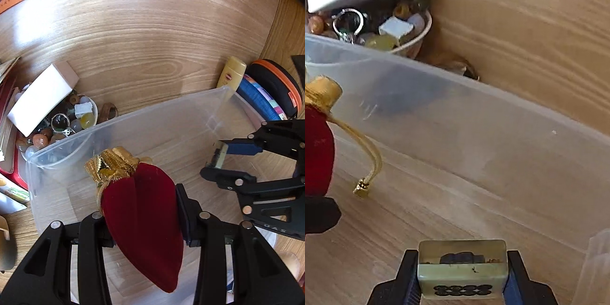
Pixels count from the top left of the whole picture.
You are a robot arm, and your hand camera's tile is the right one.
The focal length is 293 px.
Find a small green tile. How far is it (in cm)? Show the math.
Position in the image: (462, 269)
Endpoints: (417, 270), (508, 268)
Span in the image = √((508 - 417)² + (270 - 268)²) = 91 px
Real span ≈ 3.4 cm
Distance from the camera = focal length · real span / span in the image = 293 · 3.4 / 91 = 10.9 cm
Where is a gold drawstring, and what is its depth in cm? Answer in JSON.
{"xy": [375, 166], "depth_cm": 18.1}
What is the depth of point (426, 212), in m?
0.173
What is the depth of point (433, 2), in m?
0.202
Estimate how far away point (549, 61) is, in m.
0.194
